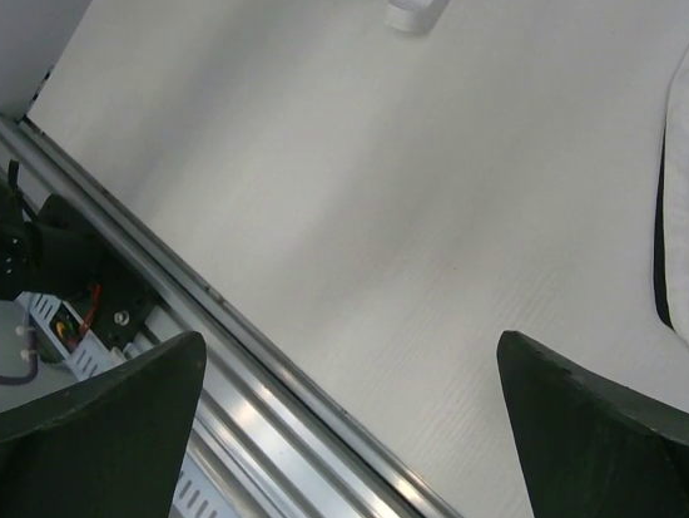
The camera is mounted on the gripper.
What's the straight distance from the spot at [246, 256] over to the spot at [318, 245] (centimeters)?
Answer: 6.9cm
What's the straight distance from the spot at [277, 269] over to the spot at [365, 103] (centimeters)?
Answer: 14.9cm
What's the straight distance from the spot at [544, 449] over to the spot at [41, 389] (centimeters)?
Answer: 52.8cm
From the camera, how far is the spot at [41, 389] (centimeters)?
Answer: 49.6cm
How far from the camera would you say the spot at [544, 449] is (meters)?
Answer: 0.112m
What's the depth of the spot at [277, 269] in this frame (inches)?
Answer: 15.7in
